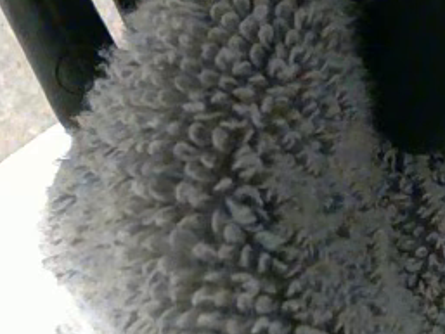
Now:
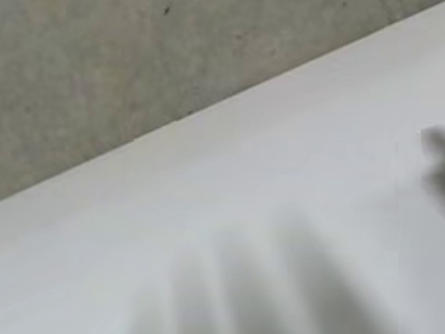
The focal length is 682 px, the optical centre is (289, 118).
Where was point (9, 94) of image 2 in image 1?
out of view
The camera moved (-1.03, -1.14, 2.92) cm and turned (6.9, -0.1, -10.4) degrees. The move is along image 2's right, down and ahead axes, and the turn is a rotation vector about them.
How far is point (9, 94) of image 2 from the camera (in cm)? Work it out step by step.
Same point in image 1: out of view, so can't triangulate
Estimated depth ≈ 62.5 cm
